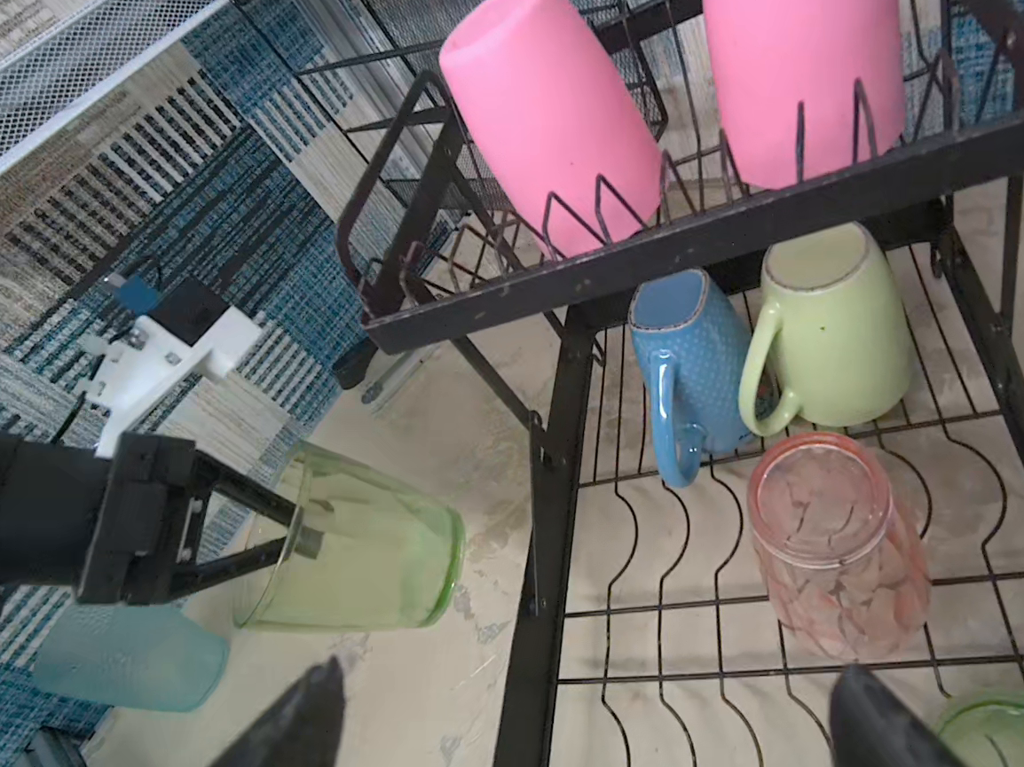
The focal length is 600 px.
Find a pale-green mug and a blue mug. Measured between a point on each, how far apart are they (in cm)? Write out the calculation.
Pale-green mug: at (838, 340), depth ≈ 33.7 cm
Blue mug: at (687, 366), depth ≈ 36.4 cm
Gap across the image ≈ 8.2 cm
Depth gap = 36.4 − 33.7 = 2.7 cm
Straight-line distance = √(gap across the image² + depth gap²) = √(8.2² + 2.7²) = 8.6 cm
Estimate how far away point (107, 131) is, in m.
0.58
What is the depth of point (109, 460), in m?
0.27
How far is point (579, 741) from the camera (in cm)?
36.2
